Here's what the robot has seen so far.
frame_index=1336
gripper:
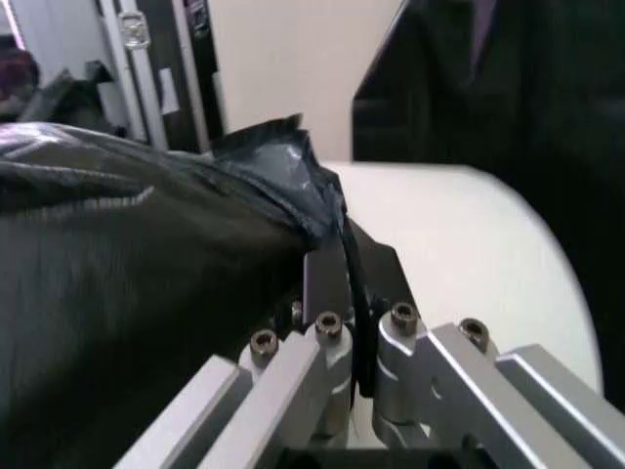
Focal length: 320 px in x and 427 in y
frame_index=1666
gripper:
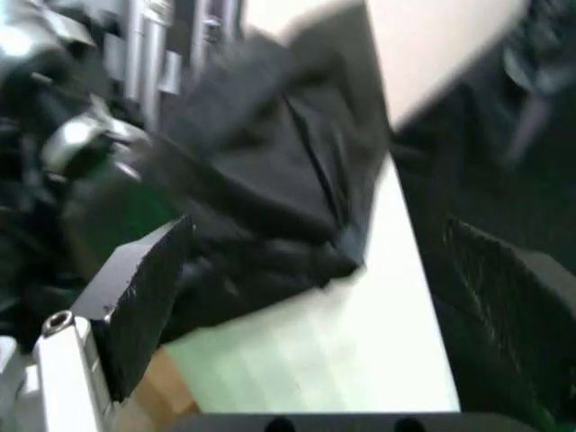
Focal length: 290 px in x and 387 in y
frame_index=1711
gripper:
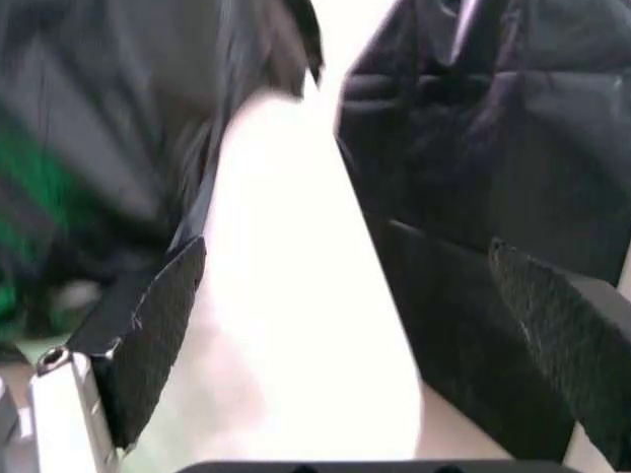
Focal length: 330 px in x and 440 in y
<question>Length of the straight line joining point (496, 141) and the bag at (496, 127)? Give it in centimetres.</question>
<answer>0.9</answer>
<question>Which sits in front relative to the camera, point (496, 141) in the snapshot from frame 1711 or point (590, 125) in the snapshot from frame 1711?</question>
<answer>point (590, 125) in the snapshot from frame 1711</answer>
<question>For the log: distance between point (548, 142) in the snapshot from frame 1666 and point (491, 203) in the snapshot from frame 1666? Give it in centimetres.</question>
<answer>6.0</answer>
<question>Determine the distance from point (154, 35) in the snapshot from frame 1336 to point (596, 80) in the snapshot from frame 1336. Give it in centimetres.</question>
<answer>113.0</answer>
